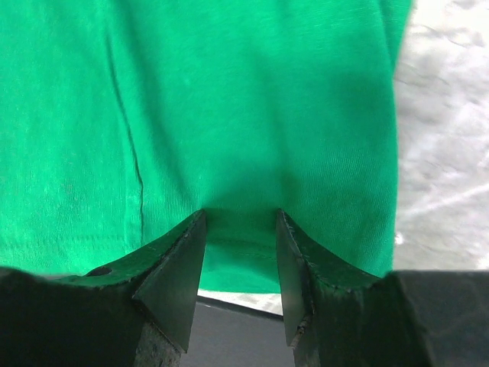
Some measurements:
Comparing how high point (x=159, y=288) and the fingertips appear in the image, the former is lower.
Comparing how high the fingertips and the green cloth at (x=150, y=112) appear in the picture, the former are lower.
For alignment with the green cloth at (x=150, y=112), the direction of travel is left.
